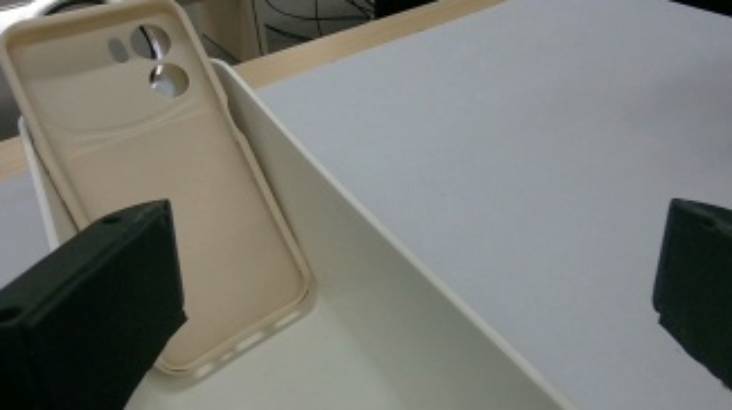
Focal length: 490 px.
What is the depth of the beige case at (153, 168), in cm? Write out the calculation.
True size ≈ 17.2 cm
Opposite edges: (79, 12), (240, 352)
Size in pixels = √((240 - 79)² + (352 - 12)²) = 376 px
Distance = focal length × true size / size in pixels = 490 × 17.2 / 376 = 22.4 cm
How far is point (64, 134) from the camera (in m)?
0.215
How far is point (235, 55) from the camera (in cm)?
193.4
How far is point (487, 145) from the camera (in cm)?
36.0
